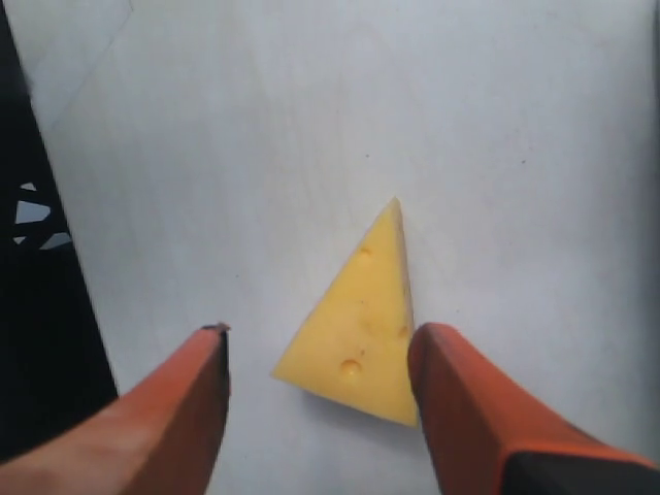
- What's the depth of the spot at pixel (144, 344) in this frame?
- Around 0.215 meters.
- I'd like the distance from the camera to the cheese located at (361, 321).
- Around 0.160 meters.
- How far into the scene is the spot at pixel (431, 216), counting from the camera?
- Around 0.182 meters.
- Is distance camera to the spot at pixel (596, 61) smaller than 0.08 meters? (Y/N)
- N.
- Does the spot at pixel (312, 217) fall at a range of less than 0.5 meters from the camera? (Y/N)
- Y.
- Estimate how far from the lens the spot at pixel (190, 428) is.
- Around 0.089 meters.
